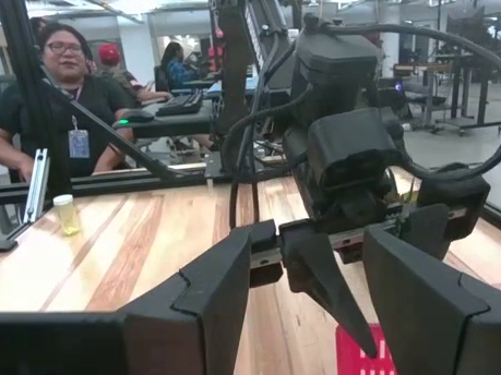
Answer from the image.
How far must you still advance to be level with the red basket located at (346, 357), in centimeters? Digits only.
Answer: 9.9
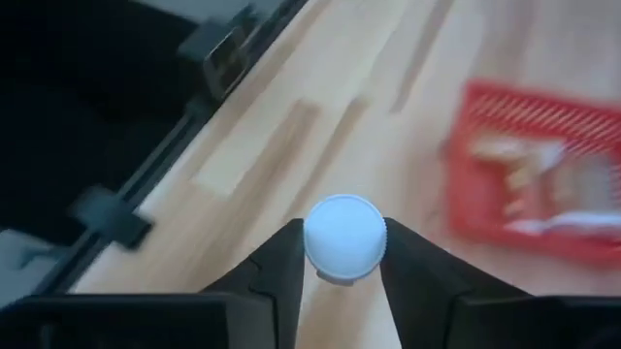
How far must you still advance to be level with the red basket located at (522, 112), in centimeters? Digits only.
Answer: 14.8
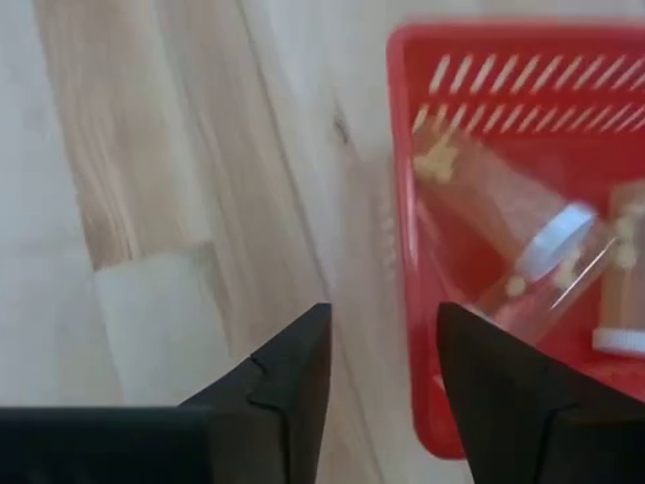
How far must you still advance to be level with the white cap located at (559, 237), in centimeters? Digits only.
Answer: 3.1
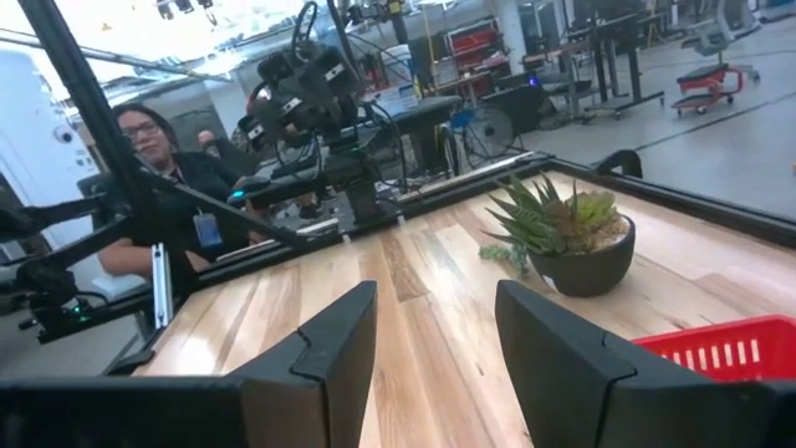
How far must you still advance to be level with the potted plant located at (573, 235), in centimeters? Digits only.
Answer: 25.2
